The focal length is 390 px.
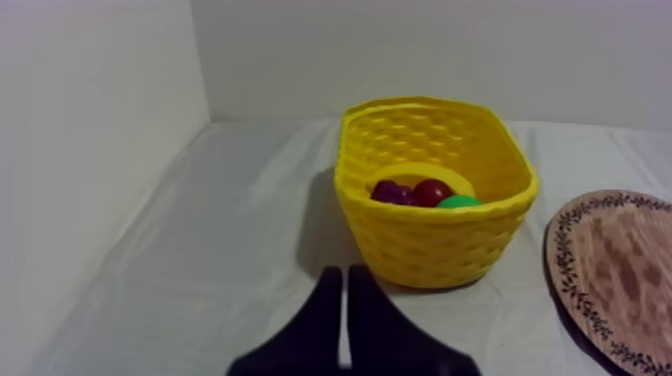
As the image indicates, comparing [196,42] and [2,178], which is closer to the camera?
[2,178]

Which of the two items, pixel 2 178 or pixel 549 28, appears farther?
pixel 549 28

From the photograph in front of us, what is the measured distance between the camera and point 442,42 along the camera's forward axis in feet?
2.043

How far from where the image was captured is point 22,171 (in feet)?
0.992

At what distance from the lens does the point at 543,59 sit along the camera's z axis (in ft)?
1.982

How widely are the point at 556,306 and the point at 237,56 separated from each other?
65.5cm

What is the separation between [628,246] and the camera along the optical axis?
36.6 cm

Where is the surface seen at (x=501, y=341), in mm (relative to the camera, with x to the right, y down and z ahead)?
(147, 133, 302)

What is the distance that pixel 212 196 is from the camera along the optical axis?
0.542 m

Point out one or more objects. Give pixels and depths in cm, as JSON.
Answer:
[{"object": "small red fruit", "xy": [432, 191], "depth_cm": 42.4}, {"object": "yellow basket", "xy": [441, 250], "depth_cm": 32.0}]

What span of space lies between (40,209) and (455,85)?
2.180 feet

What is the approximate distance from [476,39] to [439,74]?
9.5 centimetres

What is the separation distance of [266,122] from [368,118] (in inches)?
11.94

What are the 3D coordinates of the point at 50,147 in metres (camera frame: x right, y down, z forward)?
(-0.318, -0.049, 0.343)

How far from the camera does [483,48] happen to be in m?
0.615

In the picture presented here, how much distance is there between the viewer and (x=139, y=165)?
528 millimetres

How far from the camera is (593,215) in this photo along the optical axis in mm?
415

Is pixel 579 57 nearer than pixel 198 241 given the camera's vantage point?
No
